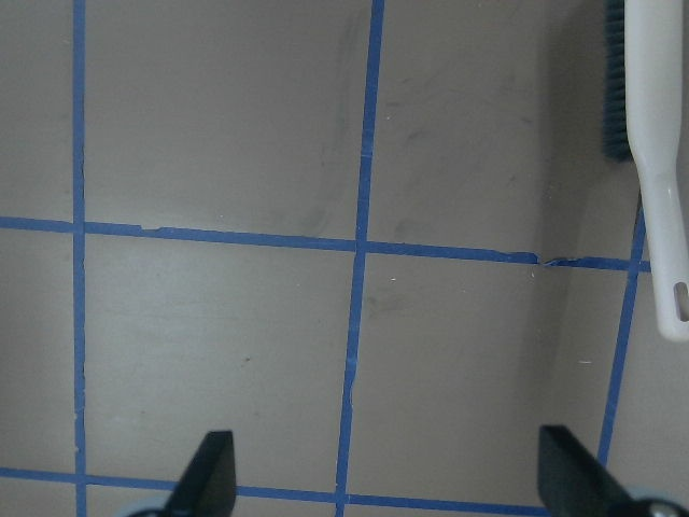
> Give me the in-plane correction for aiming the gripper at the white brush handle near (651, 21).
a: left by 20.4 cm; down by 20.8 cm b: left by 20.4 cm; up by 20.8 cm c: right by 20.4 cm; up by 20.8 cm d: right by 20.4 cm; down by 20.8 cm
c: right by 20.4 cm; up by 20.8 cm
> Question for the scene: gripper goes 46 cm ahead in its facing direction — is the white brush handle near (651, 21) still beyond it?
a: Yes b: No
b: No
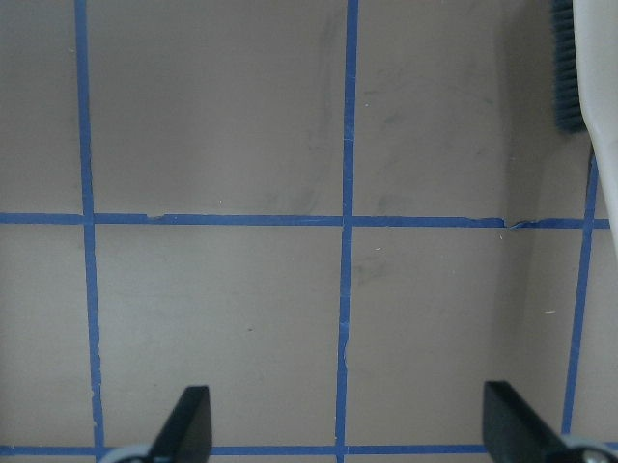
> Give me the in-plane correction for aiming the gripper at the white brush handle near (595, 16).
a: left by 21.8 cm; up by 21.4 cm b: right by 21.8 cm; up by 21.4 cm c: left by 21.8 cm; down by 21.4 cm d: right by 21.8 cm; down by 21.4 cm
b: right by 21.8 cm; up by 21.4 cm
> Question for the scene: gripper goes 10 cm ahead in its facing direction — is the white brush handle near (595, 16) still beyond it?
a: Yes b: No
a: Yes
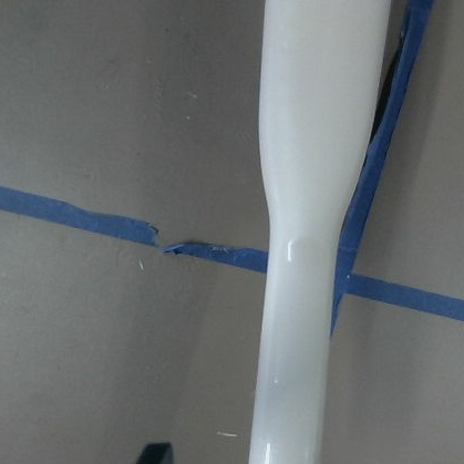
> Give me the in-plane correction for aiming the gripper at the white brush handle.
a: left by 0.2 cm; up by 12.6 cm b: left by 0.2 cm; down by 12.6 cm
a: left by 0.2 cm; up by 12.6 cm
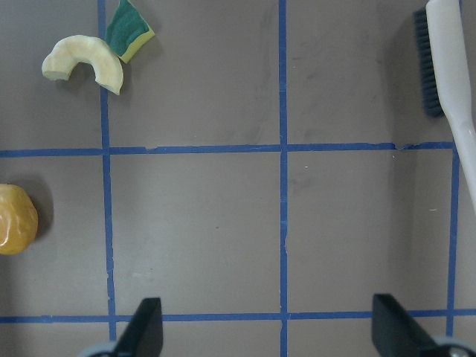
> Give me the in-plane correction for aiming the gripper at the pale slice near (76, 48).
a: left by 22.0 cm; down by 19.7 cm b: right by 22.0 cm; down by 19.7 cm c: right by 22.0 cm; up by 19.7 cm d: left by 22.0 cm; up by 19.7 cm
d: left by 22.0 cm; up by 19.7 cm
